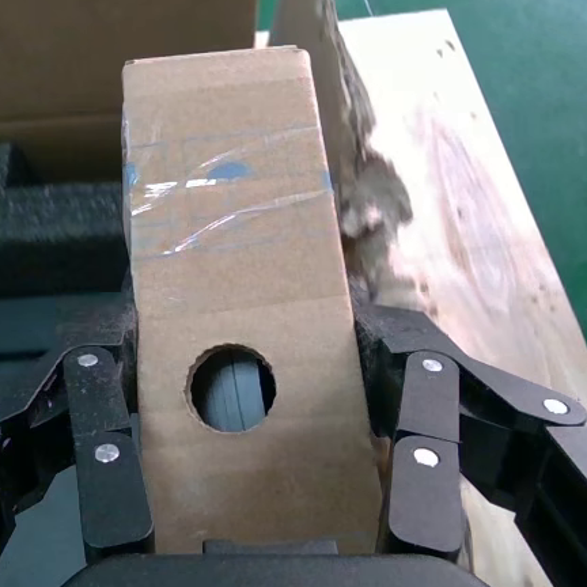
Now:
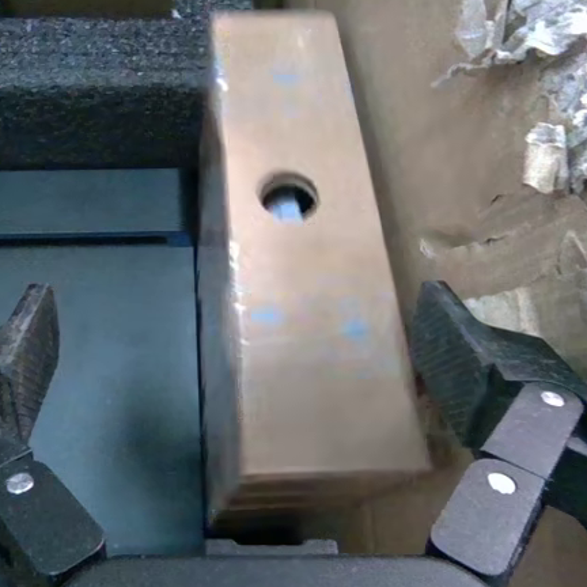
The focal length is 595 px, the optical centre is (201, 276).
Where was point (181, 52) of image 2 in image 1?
hidden
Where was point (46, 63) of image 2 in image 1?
[61, 219]
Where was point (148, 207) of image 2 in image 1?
hidden
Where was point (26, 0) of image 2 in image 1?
[44, 165]
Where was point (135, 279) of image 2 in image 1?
hidden
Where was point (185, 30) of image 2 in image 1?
hidden
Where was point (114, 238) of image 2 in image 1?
hidden
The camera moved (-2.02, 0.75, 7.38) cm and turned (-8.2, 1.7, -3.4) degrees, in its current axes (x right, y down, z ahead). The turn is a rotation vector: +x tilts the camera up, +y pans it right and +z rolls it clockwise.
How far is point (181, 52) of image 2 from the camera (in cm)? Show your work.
In image 1: hidden, so can't triangulate
Depth by eye ≈ 27.4 cm
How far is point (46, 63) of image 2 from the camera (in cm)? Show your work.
In image 1: (61, 219)
Lens distortion: small
Corrected for the turn = (61, 219) rotated by (8.2, -1.7, 3.4) degrees = (45, 121)
Disparity in y = 121 - 63 = 58 px
Pixels from centre = 121 - 276 = -155 px
Depth = (focal length × move down - pixels from centre × move ahead) / disparity = (595 × 0.75 - (-155) × 7.38) / 58 = (446.25 - (-1143.9)) / 58 = 1590.15 / 58 = 27.4 cm
